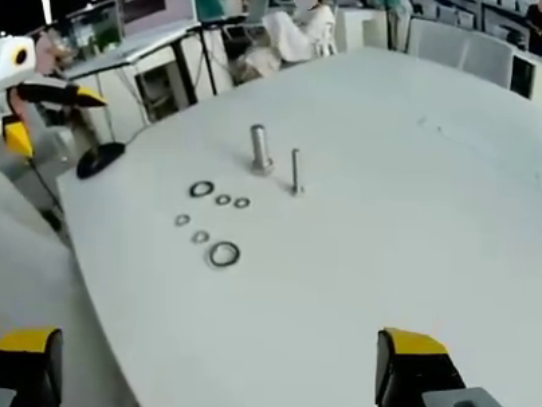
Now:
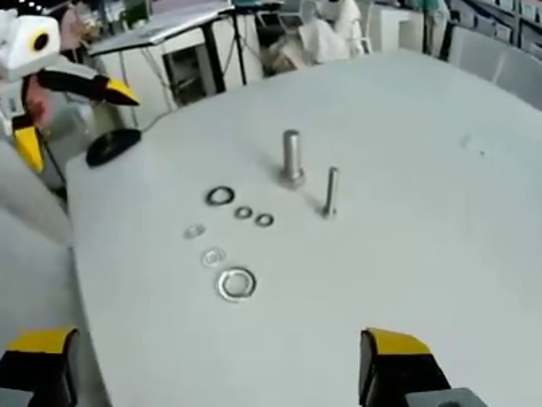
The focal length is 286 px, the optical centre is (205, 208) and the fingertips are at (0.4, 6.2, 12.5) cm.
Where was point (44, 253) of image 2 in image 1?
[48, 256]
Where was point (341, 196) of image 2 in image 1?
[307, 176]
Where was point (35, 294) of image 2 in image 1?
[43, 293]
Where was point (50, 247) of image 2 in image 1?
[53, 251]
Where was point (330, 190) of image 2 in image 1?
[295, 168]
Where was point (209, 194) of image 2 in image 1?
[192, 188]
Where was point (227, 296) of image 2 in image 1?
[215, 266]
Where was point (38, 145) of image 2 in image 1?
[28, 153]
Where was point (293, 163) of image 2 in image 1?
[262, 153]
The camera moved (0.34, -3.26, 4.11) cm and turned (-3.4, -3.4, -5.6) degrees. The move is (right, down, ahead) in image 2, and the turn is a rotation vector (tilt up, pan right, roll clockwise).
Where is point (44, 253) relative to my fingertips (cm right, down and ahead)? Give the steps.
In image 1: (48, 256)
Lens distortion: too large to triangulate
Estimated depth ≈ 29.4 cm
Right of the camera ≈ -18.8 cm
Down from the camera ≈ 5.2 cm
Offset = (right, down, depth) − fingertips = (-18.8, 5.2, 29.4) − (0.4, 6.2, 12.5) = (-19.2, -1.0, 16.9) cm
Is that point where the fingertips would close? no
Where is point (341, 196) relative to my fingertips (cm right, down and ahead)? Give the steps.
In image 1: (307, 176)
Lens distortion: significant, but it mostly cancels in the depth
Corrected for the turn = (307, 176) rotated by (3.4, 3.4, 5.6) degrees = (331, 169)
Disparity in y = 169 − 196 = -27 px
Pixels from centre = 169 − 208 = -39 px
Depth = (focal length × move down − pixels from centre × move ahead) ÷ disparity = (286 × (-3.26) − (-39) × 4.11) ÷ (-27) = (-932.36 − (-160.29)) ÷ (-27) = -772.07 ÷ (-27) = 28.6 cm
Right of the camera ≈ 14.7 cm
Down from the camera ≈ -1.3 cm
Offset = (right, down, depth) − fingertips = (14.7, -1.3, 28.6) − (0.4, 6.2, 12.5) = (14.3, -7.5, 16.1) cm
Is that point where the fingertips would close? no
